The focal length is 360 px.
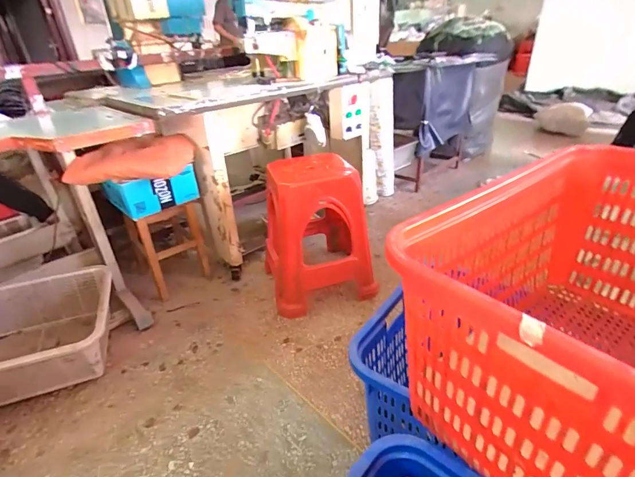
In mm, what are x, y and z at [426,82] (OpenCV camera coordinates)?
(611, -879, 2050)

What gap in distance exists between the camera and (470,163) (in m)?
2.699

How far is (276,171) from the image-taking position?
141.5cm

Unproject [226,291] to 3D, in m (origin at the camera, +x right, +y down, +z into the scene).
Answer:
(-0.393, 0.228, 1.566)

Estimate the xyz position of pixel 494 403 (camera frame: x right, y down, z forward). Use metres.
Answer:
(0.215, 0.200, 0.442)

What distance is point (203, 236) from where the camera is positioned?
167.6 centimetres

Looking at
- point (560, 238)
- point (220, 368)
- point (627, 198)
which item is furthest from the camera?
point (220, 368)

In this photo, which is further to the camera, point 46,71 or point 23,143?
point 46,71

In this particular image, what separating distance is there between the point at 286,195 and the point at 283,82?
56.4 centimetres

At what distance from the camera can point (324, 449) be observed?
3.080ft

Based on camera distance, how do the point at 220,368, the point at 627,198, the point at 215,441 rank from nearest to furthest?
1. the point at 627,198
2. the point at 215,441
3. the point at 220,368

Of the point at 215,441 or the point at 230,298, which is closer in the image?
the point at 215,441

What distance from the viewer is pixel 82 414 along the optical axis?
108.8 cm

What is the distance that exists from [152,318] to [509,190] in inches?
50.73

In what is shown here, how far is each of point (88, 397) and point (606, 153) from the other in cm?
152.1

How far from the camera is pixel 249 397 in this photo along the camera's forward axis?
1.096 metres

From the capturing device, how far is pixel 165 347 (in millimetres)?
1288

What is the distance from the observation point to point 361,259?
1.366 meters

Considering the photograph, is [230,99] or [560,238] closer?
[560,238]

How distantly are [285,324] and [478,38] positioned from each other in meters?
2.269

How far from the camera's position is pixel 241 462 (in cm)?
92.5

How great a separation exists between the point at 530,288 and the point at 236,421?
2.805 feet

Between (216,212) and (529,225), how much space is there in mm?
1151
